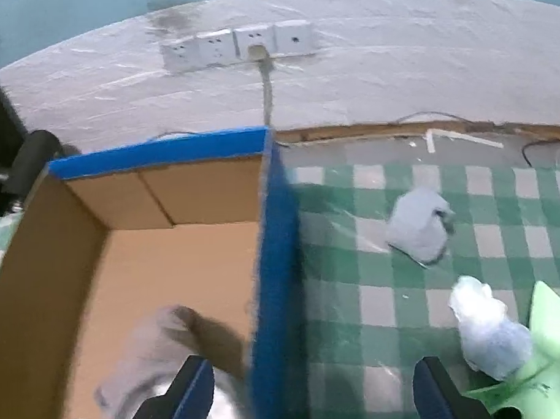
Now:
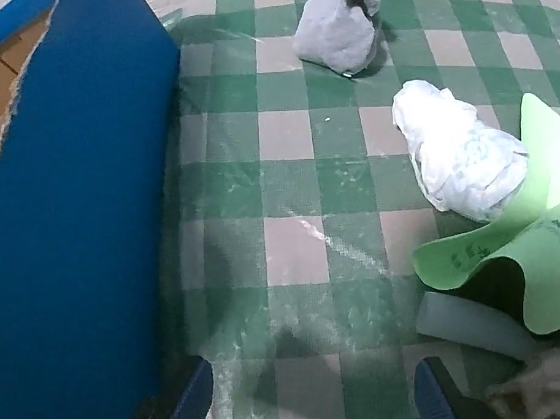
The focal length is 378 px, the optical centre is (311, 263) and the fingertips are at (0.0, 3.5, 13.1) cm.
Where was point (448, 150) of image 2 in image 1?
[485, 336]
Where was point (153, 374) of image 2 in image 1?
out of view
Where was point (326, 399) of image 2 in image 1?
out of view
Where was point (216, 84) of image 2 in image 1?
[329, 255]
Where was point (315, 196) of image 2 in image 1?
[396, 354]
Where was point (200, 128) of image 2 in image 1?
[319, 292]
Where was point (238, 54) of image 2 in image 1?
[343, 229]
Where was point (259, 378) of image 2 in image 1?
out of view
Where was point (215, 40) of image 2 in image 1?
[324, 212]
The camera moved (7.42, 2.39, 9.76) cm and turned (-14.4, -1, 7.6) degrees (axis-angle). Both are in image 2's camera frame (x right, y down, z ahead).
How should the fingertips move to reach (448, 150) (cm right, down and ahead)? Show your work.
Match in image 1: (485, 336)
Lens distortion: too large to triangulate
Estimated depth ≈ 15.8 cm
Right of the camera ≈ 6.2 cm
Down from the camera ≈ -5.2 cm
From the fingertips = (right, down, depth) - fingertips = (6.2, -5.2, 15.8) - (0.0, 3.5, 13.1) = (6.2, -8.7, 2.7) cm
Between the fingers? no
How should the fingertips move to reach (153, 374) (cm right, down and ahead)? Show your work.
Match in image 1: out of view, so can't triangulate
Estimated depth ≈ 16.6 cm
Right of the camera ≈ -7.6 cm
Down from the camera ≈ 5.4 cm
From the fingertips = (right, down, depth) - fingertips = (-7.6, 5.4, 16.6) - (0.0, 3.5, 13.1) = (-7.6, 1.9, 3.5) cm
Between the fingers? no
